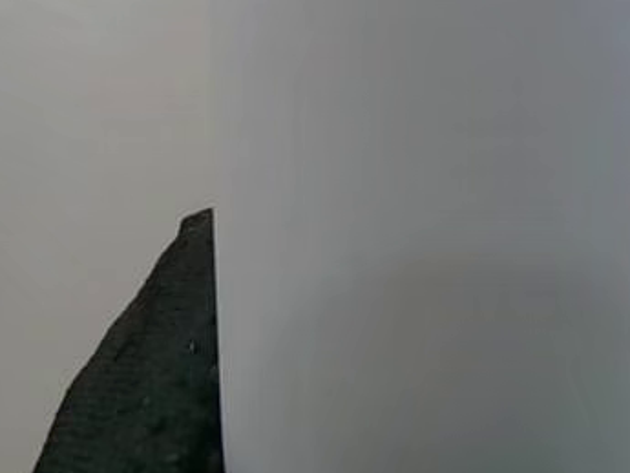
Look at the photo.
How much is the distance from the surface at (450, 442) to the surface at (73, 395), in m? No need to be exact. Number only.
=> 0.03
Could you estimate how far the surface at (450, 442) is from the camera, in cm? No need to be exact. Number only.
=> 6
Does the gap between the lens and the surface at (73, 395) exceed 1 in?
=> Yes
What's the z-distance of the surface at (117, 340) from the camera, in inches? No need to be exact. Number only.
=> 3
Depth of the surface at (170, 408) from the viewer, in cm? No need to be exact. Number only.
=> 6
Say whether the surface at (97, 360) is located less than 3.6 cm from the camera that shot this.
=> No
